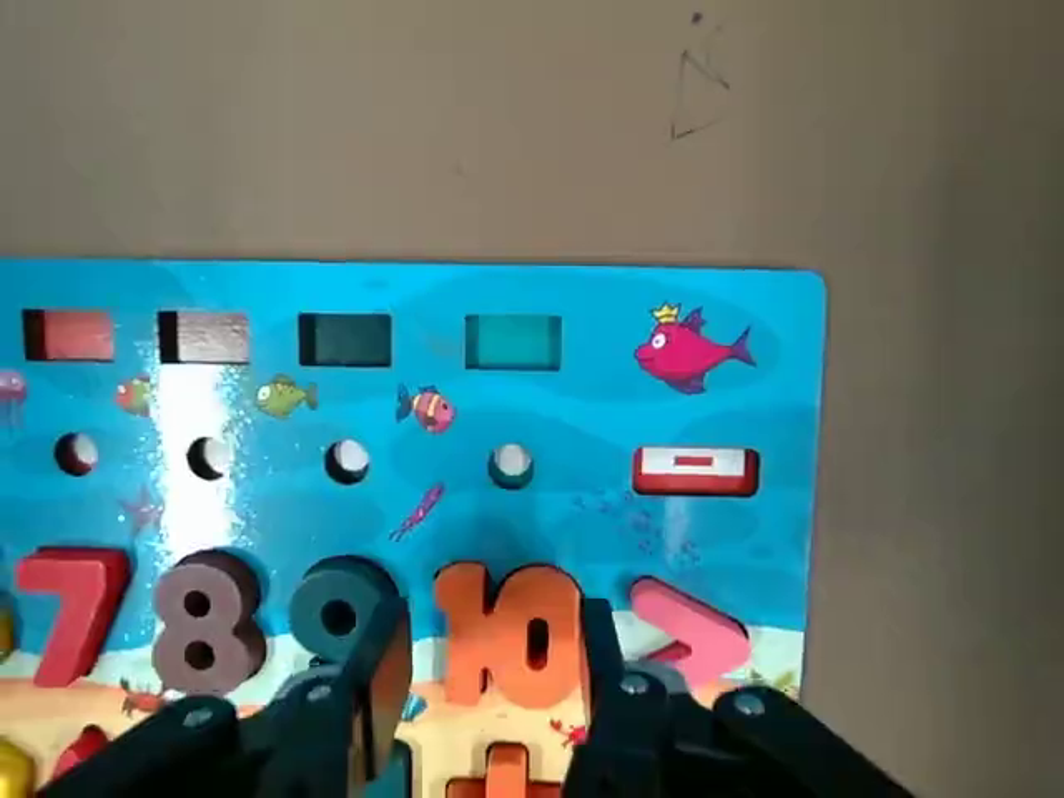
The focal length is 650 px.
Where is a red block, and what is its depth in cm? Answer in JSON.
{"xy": [87, 577], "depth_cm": 17.6}
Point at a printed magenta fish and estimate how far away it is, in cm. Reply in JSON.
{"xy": [677, 356], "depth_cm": 16.9}
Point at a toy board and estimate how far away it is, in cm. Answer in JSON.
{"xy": [308, 441], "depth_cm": 17.6}
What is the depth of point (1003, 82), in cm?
16.4
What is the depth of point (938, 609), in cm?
17.7
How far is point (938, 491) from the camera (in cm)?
17.4
